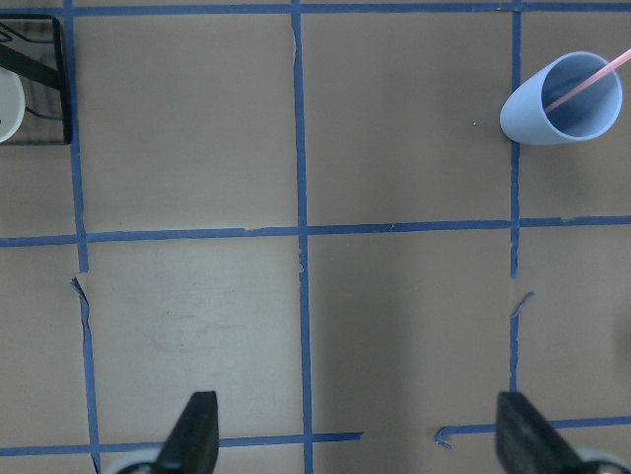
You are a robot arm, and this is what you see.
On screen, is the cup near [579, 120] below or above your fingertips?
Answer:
The cup near [579, 120] appears above the fingertips in the camera image.
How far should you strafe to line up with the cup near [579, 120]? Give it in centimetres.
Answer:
The side offset from the fingertips to the cup near [579, 120] works out to 24.9 centimetres right.
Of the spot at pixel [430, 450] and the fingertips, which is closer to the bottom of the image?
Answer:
The spot at pixel [430, 450] is closer to the bottom edge than the fingertips.
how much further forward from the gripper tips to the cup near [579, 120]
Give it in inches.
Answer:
The gripper's remaining advance to be level with the cup near [579, 120] is 12.2 inches.
